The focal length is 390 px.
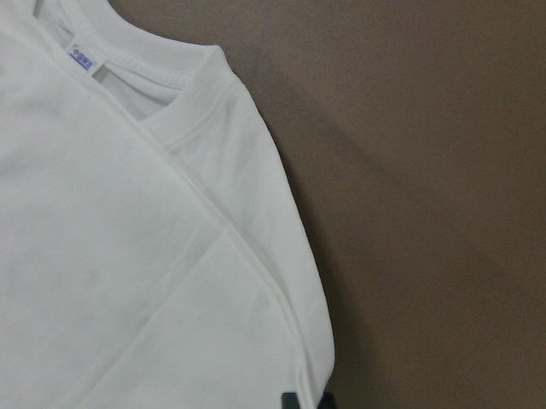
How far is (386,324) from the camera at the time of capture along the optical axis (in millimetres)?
196

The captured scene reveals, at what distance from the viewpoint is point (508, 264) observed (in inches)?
7.30

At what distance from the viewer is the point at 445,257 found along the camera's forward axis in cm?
19.2

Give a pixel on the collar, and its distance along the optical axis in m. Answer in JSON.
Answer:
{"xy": [183, 93], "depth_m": 0.230}

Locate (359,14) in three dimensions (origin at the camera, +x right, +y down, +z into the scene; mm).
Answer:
(46, -102, 213)

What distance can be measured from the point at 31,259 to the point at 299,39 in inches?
8.33

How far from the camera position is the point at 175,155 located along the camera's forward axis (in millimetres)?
230

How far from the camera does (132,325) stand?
225 millimetres

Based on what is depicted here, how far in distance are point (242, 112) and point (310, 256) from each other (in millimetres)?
92

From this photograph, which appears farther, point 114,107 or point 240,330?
point 114,107

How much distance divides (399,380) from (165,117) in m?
0.190

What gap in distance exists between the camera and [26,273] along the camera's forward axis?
24.8 cm

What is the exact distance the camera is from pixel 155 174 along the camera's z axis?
0.749 ft

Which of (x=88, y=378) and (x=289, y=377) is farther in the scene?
(x=88, y=378)

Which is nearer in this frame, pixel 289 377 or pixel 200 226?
pixel 289 377

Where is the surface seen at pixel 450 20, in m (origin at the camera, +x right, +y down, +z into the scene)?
(0.090, -0.094, 0.202)

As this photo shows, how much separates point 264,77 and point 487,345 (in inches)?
7.01

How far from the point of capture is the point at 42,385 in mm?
237
